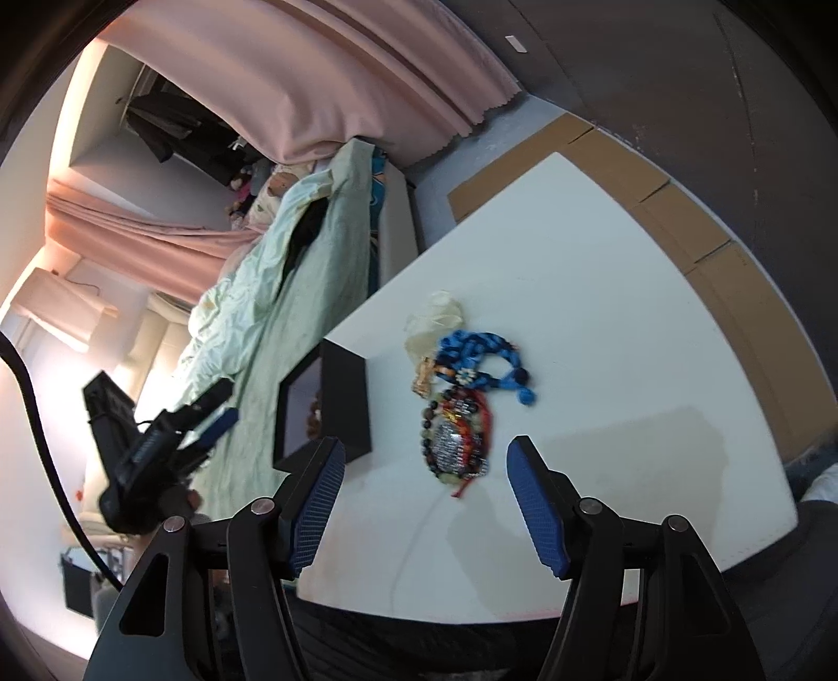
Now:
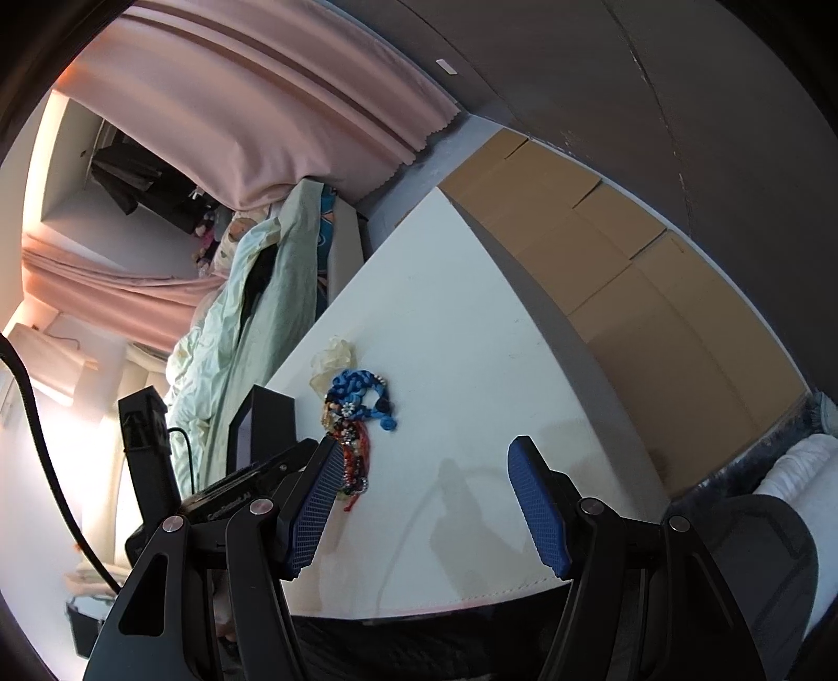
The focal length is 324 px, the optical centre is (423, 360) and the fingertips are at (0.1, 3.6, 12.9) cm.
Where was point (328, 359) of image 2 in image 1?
[437, 315]
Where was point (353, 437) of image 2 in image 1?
[472, 410]
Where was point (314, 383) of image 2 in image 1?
[411, 342]
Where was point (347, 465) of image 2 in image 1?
[463, 442]
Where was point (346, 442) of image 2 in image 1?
[460, 416]
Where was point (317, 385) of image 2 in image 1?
[413, 345]
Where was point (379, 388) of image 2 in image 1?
[512, 355]
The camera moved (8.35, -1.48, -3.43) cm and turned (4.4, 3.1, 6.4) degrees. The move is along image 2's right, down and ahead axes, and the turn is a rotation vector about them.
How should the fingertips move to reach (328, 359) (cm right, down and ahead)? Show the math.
Same point in image 1: (437, 315)
Lens distortion: small
Corrected for the turn = (437, 315) rotated by (-4.4, -3.1, -6.4) degrees = (416, 340)
Disparity in x = 416 - 328 = 88 px
Pixels from centre = 416 - 423 = -7 px
Depth = (focal length × move right - pixels from centre × move ahead) / disparity = (324 × 8.35 - (-7) × (-3.43)) / 88 = (2705.4 - 24.01) / 88 = 2681.39 / 88 = 30.5 cm
Right of the camera ≈ -9.3 cm
Down from the camera ≈ -0.2 cm
Offset = (right, down, depth) - fingertips = (-9.3, -0.2, 30.5) - (0.1, 3.6, 12.9) = (-9.4, -3.8, 17.6) cm
Would closing now pinch that exact spot? no
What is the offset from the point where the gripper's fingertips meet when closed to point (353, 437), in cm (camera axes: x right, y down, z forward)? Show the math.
Same point in image 1: (472, 410)
Lens distortion: small
Corrected for the turn = (472, 410) rotated by (-4.4, -3.1, -6.4) degrees = (461, 430)
Disparity in x = 461 - 353 = 108 px
Pixels from centre = 461 - 423 = 38 px
Depth = (focal length × move right - pixels from centre × move ahead) / disparity = (324 × 8.35 - 38 × (-3.43)) / 108 = (2705.4 - (-130.34)) / 108 = 2835.74 / 108 = 26.3 cm
Right of the camera ≈ -5.9 cm
Down from the camera ≈ 6.5 cm
Offset = (right, down, depth) - fingertips = (-5.9, 6.5, 26.3) - (0.1, 3.6, 12.9) = (-6.0, 2.9, 13.4) cm
Would closing now pinch that exact spot? no
